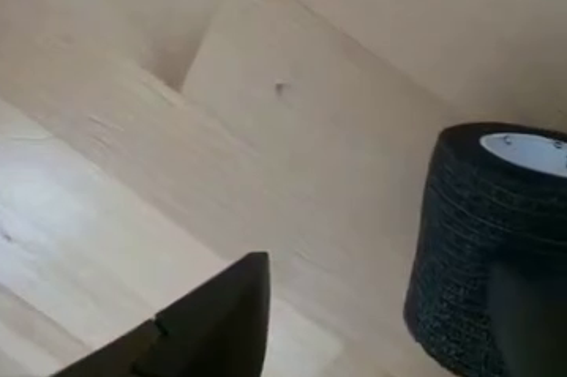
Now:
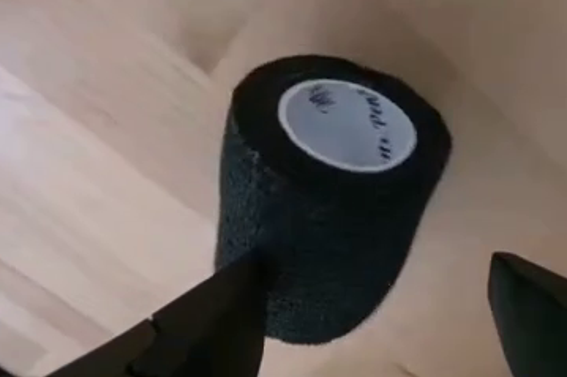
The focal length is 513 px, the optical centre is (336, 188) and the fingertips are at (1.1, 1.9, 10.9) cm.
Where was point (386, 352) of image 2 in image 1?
[377, 365]
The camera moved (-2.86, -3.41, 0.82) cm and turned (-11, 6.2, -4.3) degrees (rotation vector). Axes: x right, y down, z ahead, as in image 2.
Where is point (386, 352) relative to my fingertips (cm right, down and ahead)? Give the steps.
In image 1: (377, 365)
Lens distortion: small
Without the rotation = (377, 365) rotated by (11, -6.2, 4.3) degrees = (312, 261)
Parallax in y = 261 − 352 = -91 px
Pixels from centre = 261 − 188 = 73 px
Depth = (focal length × move down − pixels from centre × move ahead) / parallax = (513 × (-3.41) − 73 × 0.82) / (-91) = (-1749.33 − 59.86) / (-91) = -1809.19 / (-91) = 19.9 cm
Right of the camera = (x − centre x) × depth / focal length = (386 − 336) × 19.9 / 513 = 1.9 cm
Down from the camera = (y − centre y) × depth / focal length = (352 − 188) × 19.9 / 513 = 6.4 cm
From the fingertips = (right, down, depth) − fingertips = (1.9, 6.4, 19.9) − (1.1, 1.9, 10.9) = (0.8, 4.5, 9.0) cm
Would the fingertips close on that exact spot? no
